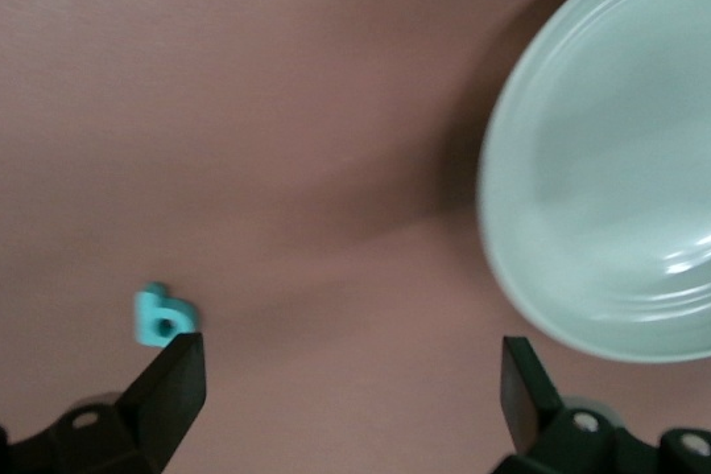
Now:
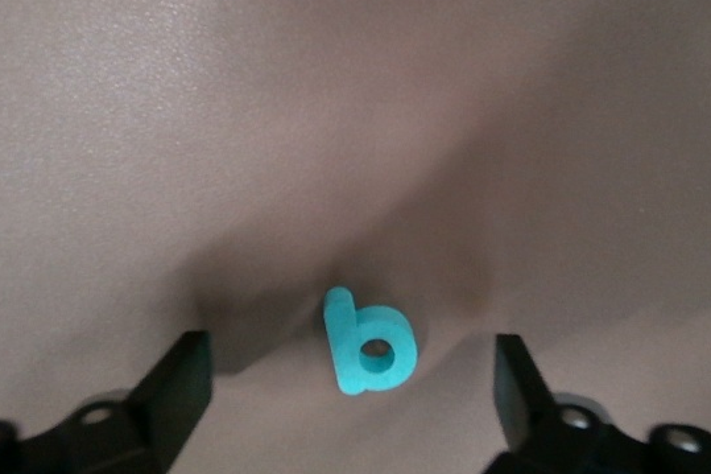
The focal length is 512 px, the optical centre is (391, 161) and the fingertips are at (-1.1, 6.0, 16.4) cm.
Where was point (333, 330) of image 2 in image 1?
[142, 308]
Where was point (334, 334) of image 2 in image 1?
[142, 311]
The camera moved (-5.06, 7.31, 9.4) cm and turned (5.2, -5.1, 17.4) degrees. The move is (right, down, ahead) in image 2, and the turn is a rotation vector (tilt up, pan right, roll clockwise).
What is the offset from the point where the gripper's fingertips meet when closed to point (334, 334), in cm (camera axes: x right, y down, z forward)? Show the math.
In image 1: (142, 311)
Lens distortion: small
Without the rotation = (142, 311) rotated by (-5.2, 5.1, -17.4) degrees = (250, 418)
Disparity in x = 250 - 334 = -84 px
Pixels from centre = 250 - 391 = -141 px
Depth = (focal length * move right - pixels from centre * move ahead) / disparity = (512 * (-5.06) - (-141) * 9.4) / (-84) = (-2590.72 - (-1325.4)) / (-84) = -1265.32 / (-84) = 15.1 cm
Right of the camera = (x - centre x) * depth / focal length = (334 - 391) * 15.1 / 512 = -1.7 cm
Down from the camera = (y - centre y) * depth / focal length = (334 - 161) * 15.1 / 512 = 5.1 cm
Offset = (right, down, depth) - fingertips = (-1.7, 5.1, 15.1) - (-1.1, 6.0, 16.4) = (-0.6, -0.9, -1.3) cm
Between the fingers? maybe
